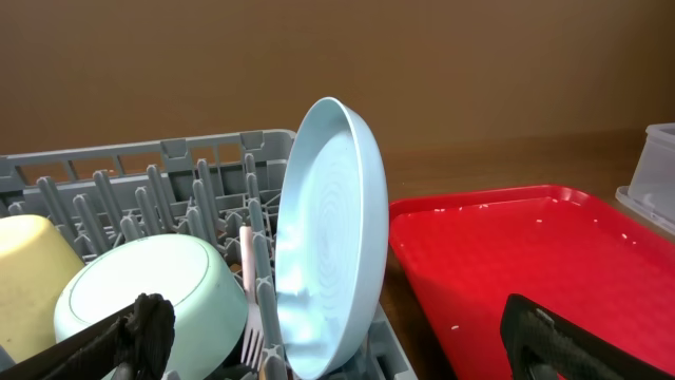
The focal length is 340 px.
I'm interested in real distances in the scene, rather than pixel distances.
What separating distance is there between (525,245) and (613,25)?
0.504 meters

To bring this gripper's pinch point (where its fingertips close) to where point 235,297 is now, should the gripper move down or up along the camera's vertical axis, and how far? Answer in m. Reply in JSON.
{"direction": "down", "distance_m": 0.040}

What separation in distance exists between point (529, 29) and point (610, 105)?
0.267 metres

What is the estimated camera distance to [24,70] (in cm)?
49.6

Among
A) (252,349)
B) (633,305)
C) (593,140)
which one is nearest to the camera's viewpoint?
(252,349)

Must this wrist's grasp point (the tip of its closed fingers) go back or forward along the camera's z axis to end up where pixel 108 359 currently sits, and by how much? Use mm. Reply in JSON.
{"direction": "back", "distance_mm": 25}

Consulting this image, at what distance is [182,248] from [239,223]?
0.152m

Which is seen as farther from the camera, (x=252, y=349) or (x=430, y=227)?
(x=430, y=227)

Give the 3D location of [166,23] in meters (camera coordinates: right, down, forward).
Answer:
(-0.251, -0.245, 0.496)

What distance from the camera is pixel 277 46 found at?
537mm

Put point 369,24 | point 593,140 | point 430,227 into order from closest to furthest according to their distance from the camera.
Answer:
1. point 430,227
2. point 369,24
3. point 593,140

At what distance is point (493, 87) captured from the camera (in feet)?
2.065

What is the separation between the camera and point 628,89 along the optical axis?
67.9 cm

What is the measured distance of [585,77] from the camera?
65.2 cm

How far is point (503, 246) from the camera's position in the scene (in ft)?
1.284

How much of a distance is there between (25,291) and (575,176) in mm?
667

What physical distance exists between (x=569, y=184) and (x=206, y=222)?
1.706ft

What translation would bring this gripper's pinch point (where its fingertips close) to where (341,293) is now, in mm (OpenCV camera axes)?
(3, 38, 144)

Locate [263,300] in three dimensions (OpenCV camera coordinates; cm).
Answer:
(-4.8, 7.0, 21.9)

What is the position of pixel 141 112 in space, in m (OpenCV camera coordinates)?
(-0.319, -0.128, 0.552)

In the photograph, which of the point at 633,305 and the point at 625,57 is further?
the point at 625,57

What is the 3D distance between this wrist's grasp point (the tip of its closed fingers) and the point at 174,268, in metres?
0.166

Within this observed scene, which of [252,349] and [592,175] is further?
[592,175]

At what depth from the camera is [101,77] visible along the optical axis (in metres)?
0.518

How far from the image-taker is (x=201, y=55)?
20.69 inches

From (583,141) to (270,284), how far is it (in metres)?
0.710

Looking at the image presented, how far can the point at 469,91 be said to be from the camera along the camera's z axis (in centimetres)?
62.6
